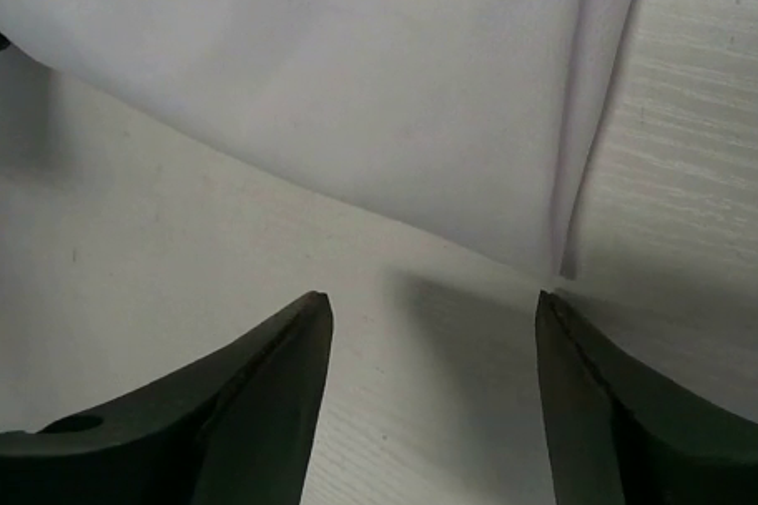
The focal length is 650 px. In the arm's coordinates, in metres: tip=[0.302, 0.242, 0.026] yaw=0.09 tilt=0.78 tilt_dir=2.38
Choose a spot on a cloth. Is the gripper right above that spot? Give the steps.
Cloth: at (381, 12)
Spot straight below the gripper: (464, 290)
Gap right in the image ≈ -0.021 m
Gap up in the image ≈ 0.064 m
Image right, in the arm's axes = (cos(yaw), sin(yaw)) = (cos(0.09), sin(0.09)) = (0.996, 0.090)
Image up, in the arm's axes = (-sin(yaw), cos(yaw)) = (-0.090, 0.996)
Move = gap right × image right + gap up × image up = -0.021 × (0.996, 0.090) + 0.064 × (-0.090, 0.996) = (-0.027, 0.062) m
Target = tip + move = (0.302, 0.242) + (-0.027, 0.062) = (0.275, 0.304) m
Distance to move = √((-0.027)² + 0.062²) = 0.068 m
Lined up (within 0.02 m)? 0.068 ≥ 0.02, so no
